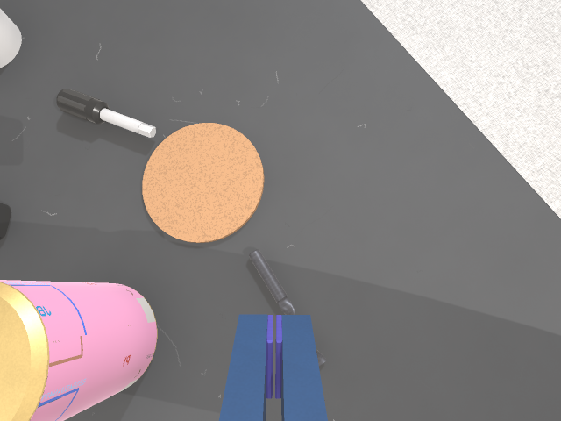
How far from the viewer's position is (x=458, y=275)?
0.774 feet

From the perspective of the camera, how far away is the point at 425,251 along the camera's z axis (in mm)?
242

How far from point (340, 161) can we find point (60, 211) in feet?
0.721

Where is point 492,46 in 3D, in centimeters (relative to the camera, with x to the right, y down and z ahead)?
(62.2, -48.1, 104.2)

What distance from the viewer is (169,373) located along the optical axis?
0.795ft

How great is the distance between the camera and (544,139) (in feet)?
3.174

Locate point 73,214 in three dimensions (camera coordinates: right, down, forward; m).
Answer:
(-0.161, 0.003, 0.276)

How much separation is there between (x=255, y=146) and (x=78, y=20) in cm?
20.6

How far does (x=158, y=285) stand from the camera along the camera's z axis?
10.10 inches

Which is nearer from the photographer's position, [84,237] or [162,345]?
[162,345]

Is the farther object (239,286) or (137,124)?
(137,124)

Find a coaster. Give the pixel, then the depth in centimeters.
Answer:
(202, 182), 26.6 centimeters

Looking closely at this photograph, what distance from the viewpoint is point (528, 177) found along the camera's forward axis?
95.1 centimetres

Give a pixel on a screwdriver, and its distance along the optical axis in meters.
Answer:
(98, 112), 0.275 meters

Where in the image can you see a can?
(69, 346)

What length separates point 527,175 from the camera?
0.952 metres

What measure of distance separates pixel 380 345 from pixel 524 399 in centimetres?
8.9

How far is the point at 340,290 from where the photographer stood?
0.794ft

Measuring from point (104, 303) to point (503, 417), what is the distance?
24.7 cm

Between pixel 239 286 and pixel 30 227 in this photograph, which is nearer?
pixel 239 286
